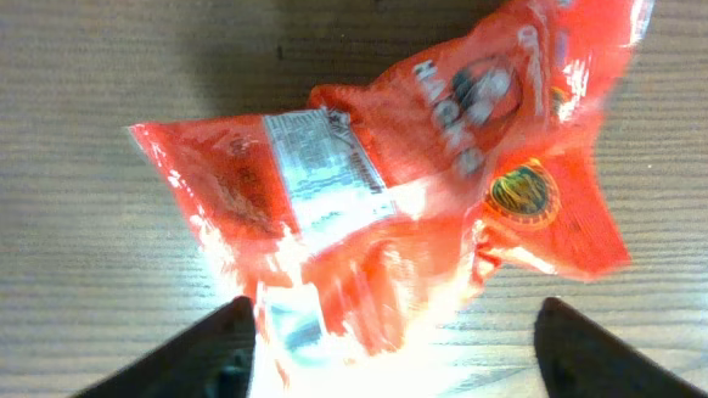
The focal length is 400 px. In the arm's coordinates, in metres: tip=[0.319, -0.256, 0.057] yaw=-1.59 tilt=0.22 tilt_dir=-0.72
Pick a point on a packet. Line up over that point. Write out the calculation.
Packet: pixel (363, 199)
Where the gripper would land: (379, 273)
Error right in the picture ~ -0.004 m
Error up in the picture ~ 0.023 m
Picture right, in the arm's axes = (cos(yaw), sin(yaw)) = (cos(-1.59), sin(-1.59)) = (-0.019, -1.000)
Picture up, in the arm's axes = (-sin(yaw), cos(yaw)) = (1.000, -0.019)
Move = error right * picture right + error up * picture up = -0.004 * (-0.019, -1.000) + 0.023 * (1.000, -0.019) = (0.023, 0.004) m
New position = tip + move = (0.319, -0.256) + (0.023, 0.004) = (0.342, -0.252) m
Distance to move = sqrt(0.023**2 + 0.004**2) = 0.023 m
Lined up already (within 0.02 m)? 0.023 >= 0.02, so no
